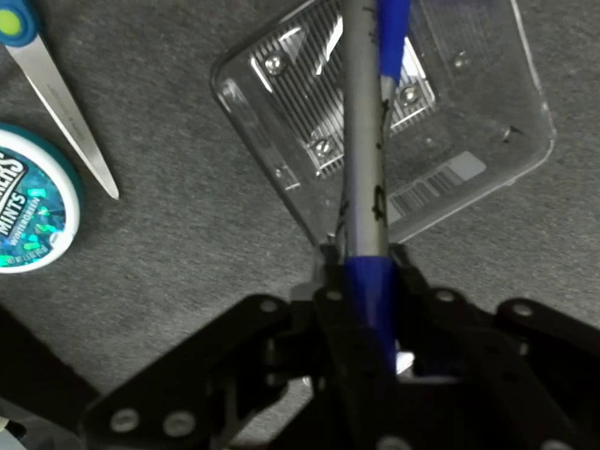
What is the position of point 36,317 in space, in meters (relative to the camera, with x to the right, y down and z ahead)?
(-0.157, 0.056, 0.269)

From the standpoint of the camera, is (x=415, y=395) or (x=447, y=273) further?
(x=447, y=273)

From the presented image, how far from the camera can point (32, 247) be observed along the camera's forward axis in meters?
0.23

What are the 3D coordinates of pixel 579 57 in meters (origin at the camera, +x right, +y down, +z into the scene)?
(0.146, -0.088, 0.246)

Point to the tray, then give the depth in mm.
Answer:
(452, 131), 254 mm

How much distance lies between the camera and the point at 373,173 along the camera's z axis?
161 millimetres

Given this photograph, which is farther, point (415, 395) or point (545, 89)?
point (545, 89)

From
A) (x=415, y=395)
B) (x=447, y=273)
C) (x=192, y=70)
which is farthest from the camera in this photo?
(x=447, y=273)

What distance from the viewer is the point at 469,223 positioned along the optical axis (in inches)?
11.18

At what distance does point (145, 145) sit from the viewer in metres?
0.23

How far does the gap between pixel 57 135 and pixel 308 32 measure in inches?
5.20

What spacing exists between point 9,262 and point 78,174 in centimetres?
5.7

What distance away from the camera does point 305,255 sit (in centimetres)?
27.6

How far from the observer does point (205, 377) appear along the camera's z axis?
0.302ft

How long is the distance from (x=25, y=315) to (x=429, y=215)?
0.25m

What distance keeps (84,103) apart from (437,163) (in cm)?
18.7

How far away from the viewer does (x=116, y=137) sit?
0.23 meters

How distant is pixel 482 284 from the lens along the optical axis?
30.8 centimetres
